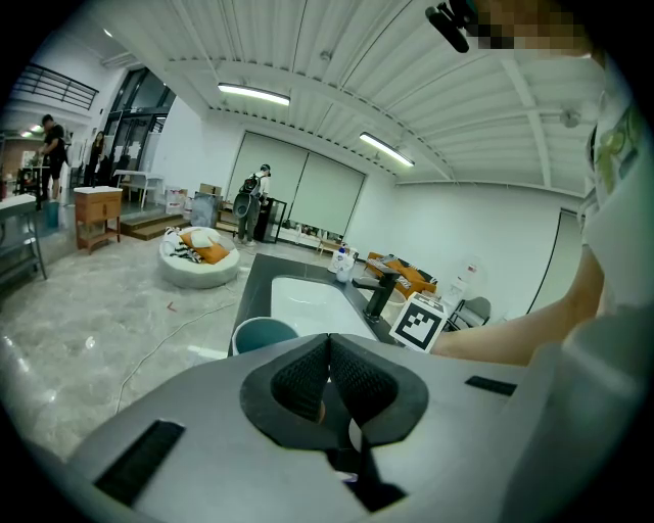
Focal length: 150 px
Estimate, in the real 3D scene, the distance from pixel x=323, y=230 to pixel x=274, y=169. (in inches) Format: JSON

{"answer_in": 85.3}

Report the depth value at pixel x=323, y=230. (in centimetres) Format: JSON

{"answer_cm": 449.8}

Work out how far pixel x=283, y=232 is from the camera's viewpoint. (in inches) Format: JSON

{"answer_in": 158.6}

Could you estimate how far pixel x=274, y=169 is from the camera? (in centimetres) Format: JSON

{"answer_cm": 359.5}

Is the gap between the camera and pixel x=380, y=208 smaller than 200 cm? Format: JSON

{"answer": false}

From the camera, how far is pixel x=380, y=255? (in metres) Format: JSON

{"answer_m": 4.140}

